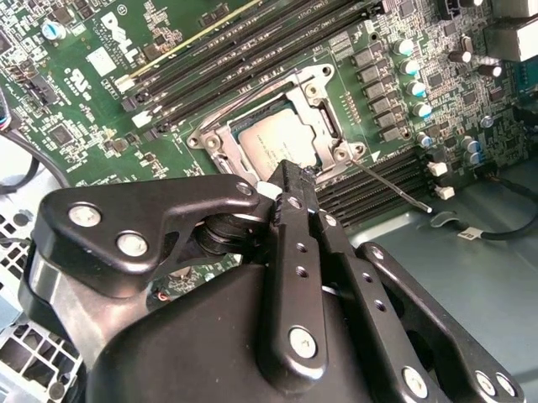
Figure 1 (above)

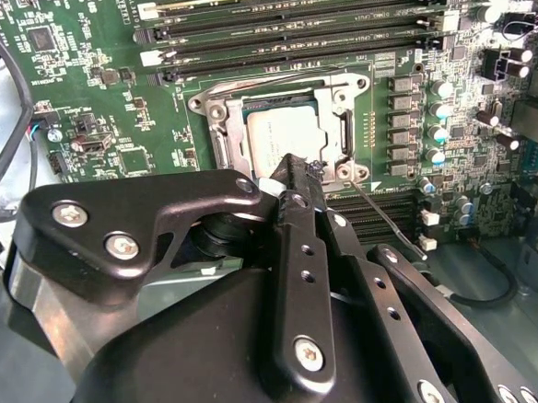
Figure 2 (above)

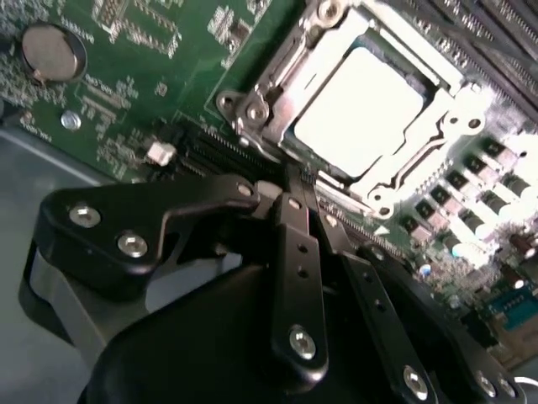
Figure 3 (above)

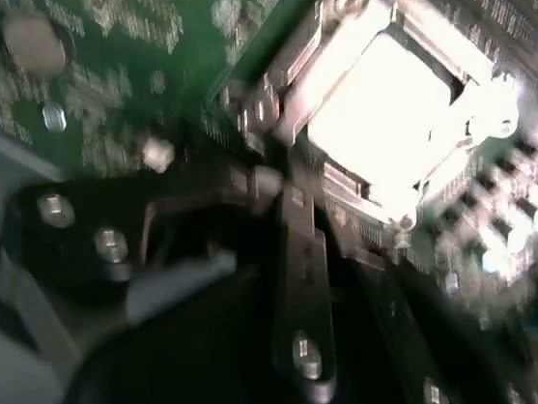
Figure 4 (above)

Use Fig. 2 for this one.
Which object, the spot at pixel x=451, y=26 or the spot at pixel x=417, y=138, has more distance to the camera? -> spot at pixel x=417, y=138
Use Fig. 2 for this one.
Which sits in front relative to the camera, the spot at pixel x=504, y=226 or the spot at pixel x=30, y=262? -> spot at pixel x=30, y=262
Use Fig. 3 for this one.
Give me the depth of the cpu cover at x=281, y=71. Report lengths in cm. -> 13.0
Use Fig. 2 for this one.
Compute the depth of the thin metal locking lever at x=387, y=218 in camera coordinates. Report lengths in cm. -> 23.2
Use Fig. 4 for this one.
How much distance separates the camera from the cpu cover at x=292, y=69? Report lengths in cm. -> 13.4
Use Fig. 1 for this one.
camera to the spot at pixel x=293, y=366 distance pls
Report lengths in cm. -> 6.0
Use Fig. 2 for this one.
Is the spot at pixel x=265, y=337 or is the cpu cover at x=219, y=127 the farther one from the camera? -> cpu cover at x=219, y=127
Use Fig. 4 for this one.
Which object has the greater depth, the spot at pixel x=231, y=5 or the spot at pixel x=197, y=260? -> spot at pixel x=231, y=5
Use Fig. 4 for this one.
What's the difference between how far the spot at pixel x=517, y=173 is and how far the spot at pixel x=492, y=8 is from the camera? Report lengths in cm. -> 2.9
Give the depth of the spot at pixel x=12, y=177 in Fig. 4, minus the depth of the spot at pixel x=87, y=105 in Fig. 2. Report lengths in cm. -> -5.3
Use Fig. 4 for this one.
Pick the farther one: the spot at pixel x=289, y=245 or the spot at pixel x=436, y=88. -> spot at pixel x=436, y=88
